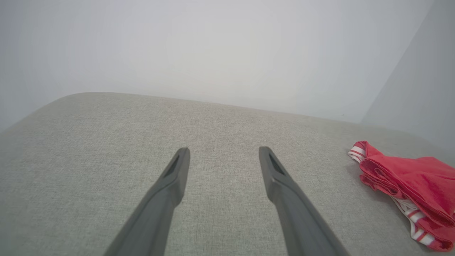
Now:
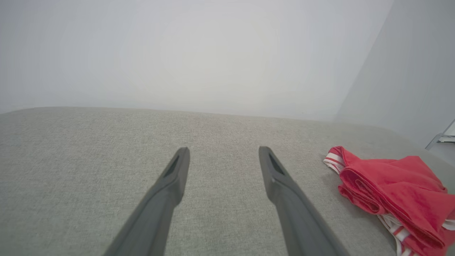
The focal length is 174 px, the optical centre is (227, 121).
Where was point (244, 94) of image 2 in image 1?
[272, 92]
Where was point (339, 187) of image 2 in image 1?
[360, 176]
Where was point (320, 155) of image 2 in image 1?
[345, 149]
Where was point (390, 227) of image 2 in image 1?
[405, 210]
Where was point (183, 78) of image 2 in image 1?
[218, 75]
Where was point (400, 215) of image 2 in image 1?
[417, 198]
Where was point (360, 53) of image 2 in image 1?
[392, 57]
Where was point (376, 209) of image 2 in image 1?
[395, 192]
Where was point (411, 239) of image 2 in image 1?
[425, 220]
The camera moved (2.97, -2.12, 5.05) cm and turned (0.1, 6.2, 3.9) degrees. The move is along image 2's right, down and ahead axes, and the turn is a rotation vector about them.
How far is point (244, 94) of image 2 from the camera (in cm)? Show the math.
In image 1: (272, 92)
Lens distortion: small
Corrected for the turn = (272, 92) rotated by (-0.1, -6.2, -3.9) degrees = (250, 91)
Shift in x = 250 - 244 = 6 px, too small to triangulate
Estimated depth: about 61.2 cm
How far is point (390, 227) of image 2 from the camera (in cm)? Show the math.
In image 1: (405, 210)
Lens distortion: too large to triangulate
Estimated depth: about 19.8 cm
